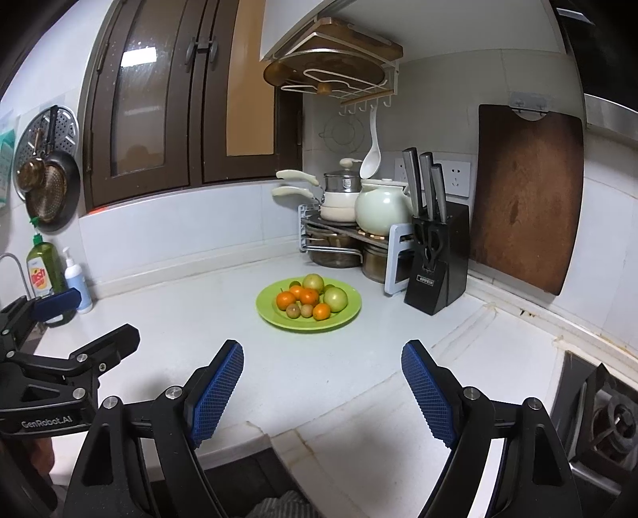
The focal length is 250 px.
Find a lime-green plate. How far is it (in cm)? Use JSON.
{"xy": [269, 312], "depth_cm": 47.3}
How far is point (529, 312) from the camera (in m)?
0.420
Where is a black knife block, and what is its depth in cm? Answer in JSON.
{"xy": [433, 288], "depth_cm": 46.9}
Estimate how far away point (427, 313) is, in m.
0.487
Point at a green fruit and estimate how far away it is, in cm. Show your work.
Location: (335, 297)
Edges: (328, 289), (343, 308)
Apparent size = sqrt((343 - 328)**2 + (308 - 289)**2) = 24 px
Physical size ~ 5.0 cm
Depth = focal length * physical size / apparent size = 250 * 5.0 / 24 = 52.1 cm
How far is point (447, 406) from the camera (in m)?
0.067
